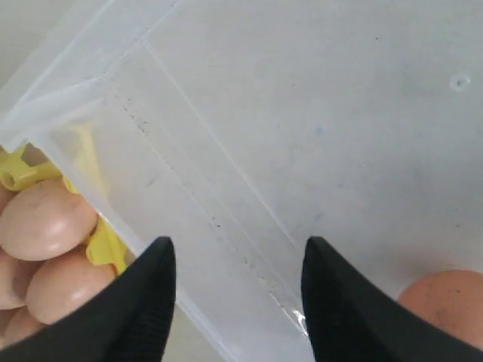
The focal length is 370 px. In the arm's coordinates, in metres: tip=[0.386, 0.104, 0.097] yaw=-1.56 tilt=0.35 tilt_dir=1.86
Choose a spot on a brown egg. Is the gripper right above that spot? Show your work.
Brown egg: at (47, 220)
Where the gripper would land: (298, 149)
Error right in the picture ~ -0.122 m
Error up in the picture ~ -0.038 m
Picture right, in the arm's axes = (cos(yaw), sin(yaw)) = (cos(-1.56), sin(-1.56)) = (0.011, -1.000)
Picture up, in the arm's axes = (-sin(yaw), cos(yaw)) = (1.000, 0.011)
Move = error right * picture right + error up * picture up = -0.122 * (0.011, -1.000) + (-0.038) * (1.000, 0.011) = (-0.039, 0.122) m
Goal = tip + move = (0.386, 0.104) + (-0.039, 0.122) = (0.347, 0.226) m
Length of the move = sqrt((-0.039)**2 + 0.122**2) = 0.128 m
Lined up (within 0.02 m)? 0.128 >= 0.02, so no
